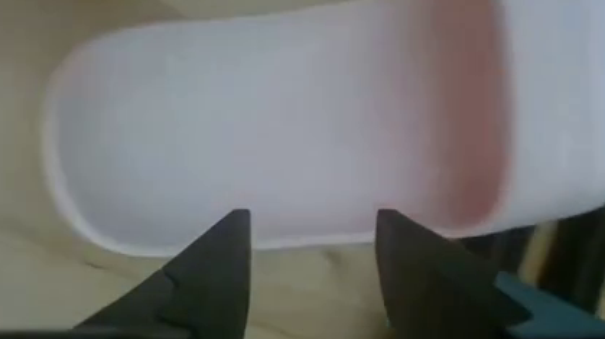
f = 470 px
1. Range to the spot at pixel (266, 94) in centimeters? Roughly is fine. Say it as you would aloud.
Eighteen centimetres.
2. Work out how far the spot at pixel (188, 32) is from the camera's viewpoint. I need it in centimeters. Roughly is fine. Say it as you would aloud.
Seventeen centimetres.
3. Distance between the spot at pixel (602, 305) and the spot at pixel (266, 94) please
I need it in centimeters. Roughly is fine. Say it as you would aloud.
Twenty-one centimetres.
4. How much distance lies between the spot at pixel (285, 234) and the spot at pixel (241, 23), point to point in centimeters? Roughly is fine. Say it as you would aloud.
Eight centimetres.
5. Taking 12 centimetres as the threshold, is the spot at pixel (285, 234) beyond it from the camera? (Y/N)
Y.
6. Say the depth of the spot at pixel (397, 286). I need it in centimeters. Roughly is fine. Say it as you would aloud.
Nine centimetres.
